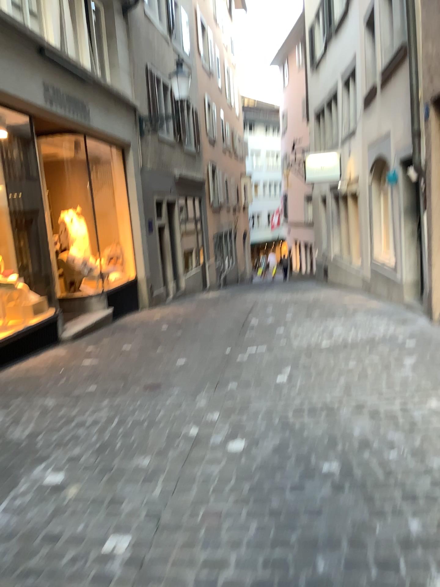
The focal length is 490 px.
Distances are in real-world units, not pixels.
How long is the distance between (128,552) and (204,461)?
916 millimetres

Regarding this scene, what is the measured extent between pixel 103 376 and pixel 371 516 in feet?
10.2

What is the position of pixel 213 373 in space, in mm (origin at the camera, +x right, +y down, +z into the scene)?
(-58, 854, 4812)

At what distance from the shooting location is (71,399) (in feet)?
13.7

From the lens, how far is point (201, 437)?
11.0ft

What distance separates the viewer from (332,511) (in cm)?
234

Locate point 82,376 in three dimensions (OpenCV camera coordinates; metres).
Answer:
(-1.34, 0.87, 4.80)

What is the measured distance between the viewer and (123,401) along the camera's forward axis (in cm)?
410

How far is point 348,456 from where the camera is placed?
289 cm

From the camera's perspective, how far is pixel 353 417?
349cm

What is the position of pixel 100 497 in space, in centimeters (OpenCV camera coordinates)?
(-63, 112, 259)

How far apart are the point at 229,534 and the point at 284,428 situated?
1.25 meters

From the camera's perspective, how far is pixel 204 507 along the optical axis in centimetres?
247

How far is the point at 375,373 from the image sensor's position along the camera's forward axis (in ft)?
14.7

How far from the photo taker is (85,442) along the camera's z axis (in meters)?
3.32

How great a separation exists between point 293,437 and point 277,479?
56cm

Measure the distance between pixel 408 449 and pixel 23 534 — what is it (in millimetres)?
2145
